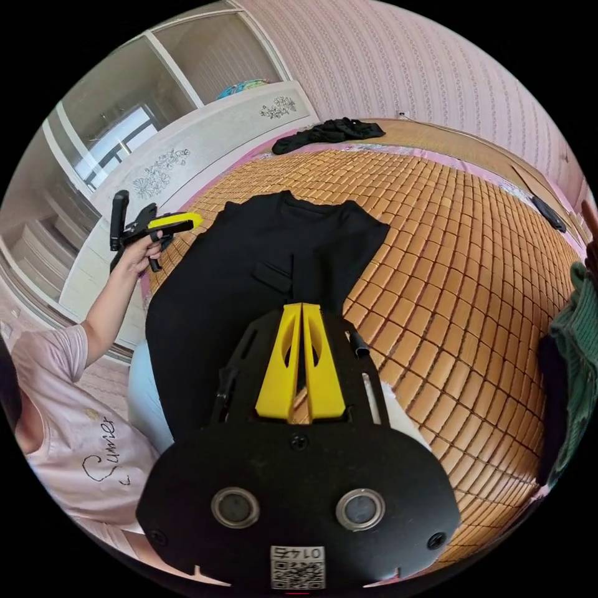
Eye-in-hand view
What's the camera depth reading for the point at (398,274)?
276mm
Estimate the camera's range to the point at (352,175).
480mm
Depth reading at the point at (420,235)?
290mm
